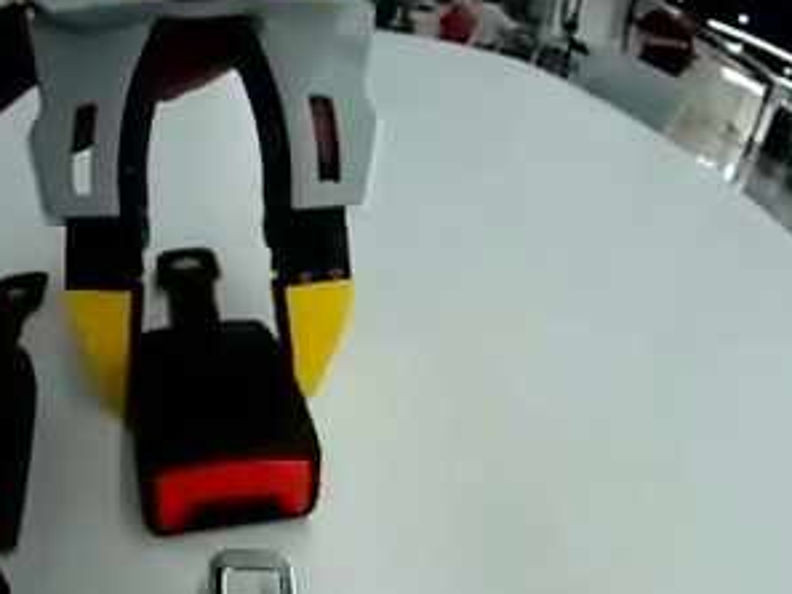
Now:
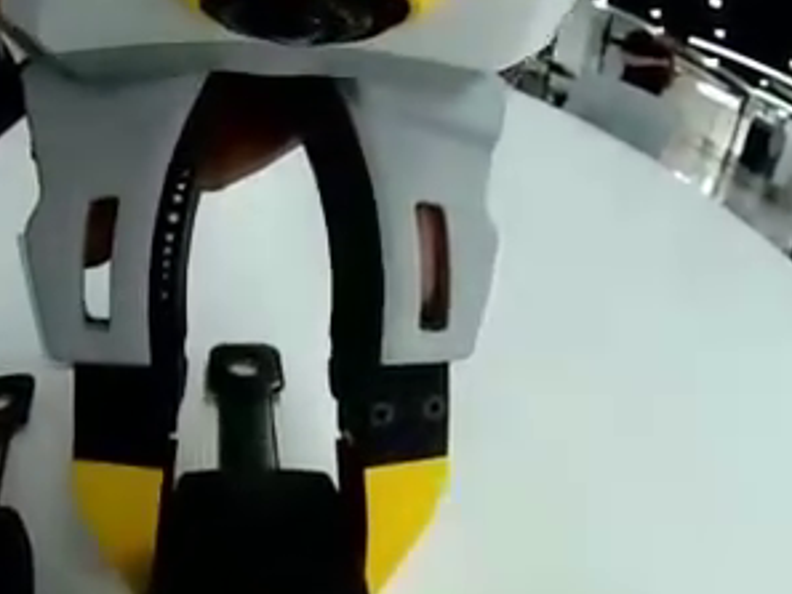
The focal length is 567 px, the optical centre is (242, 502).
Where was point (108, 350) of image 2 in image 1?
[89, 207]
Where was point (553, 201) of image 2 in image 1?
[535, 154]
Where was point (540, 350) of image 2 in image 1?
[494, 264]
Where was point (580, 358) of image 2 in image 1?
[533, 272]
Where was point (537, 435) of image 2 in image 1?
[480, 323]
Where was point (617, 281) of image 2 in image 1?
[585, 220]
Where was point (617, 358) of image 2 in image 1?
[571, 276]
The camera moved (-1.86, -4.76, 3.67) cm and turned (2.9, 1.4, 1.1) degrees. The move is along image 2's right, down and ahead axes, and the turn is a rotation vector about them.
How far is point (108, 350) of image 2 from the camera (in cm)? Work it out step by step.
Same point in image 1: (89, 207)
Lens distortion: too large to triangulate
Estimated depth ≈ 11.6 cm
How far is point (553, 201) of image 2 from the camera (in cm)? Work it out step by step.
Same point in image 1: (535, 154)
Lens distortion: too large to triangulate
Estimated depth ≈ 43.1 cm
